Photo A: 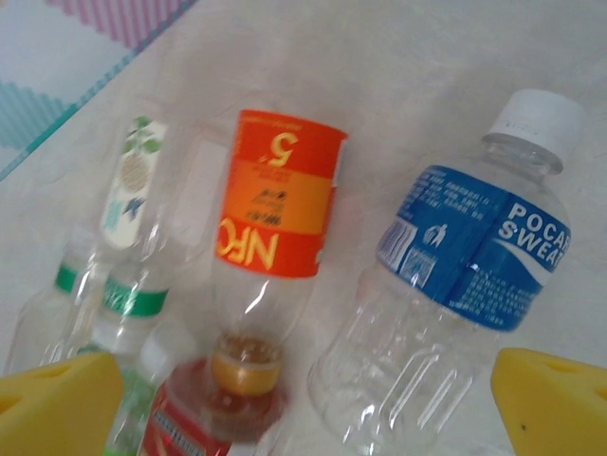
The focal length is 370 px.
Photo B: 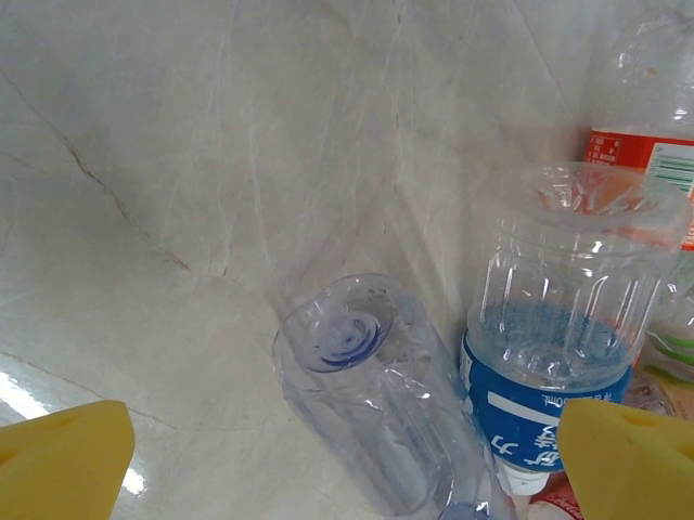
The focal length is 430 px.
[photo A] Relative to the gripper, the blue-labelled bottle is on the right.
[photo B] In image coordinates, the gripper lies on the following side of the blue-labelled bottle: left.
